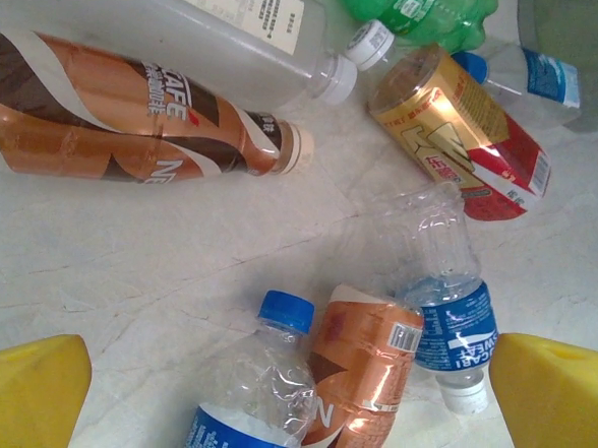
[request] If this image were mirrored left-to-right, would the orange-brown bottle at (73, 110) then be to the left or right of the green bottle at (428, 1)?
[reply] right
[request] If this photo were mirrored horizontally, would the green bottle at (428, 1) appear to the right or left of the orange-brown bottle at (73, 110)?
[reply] left
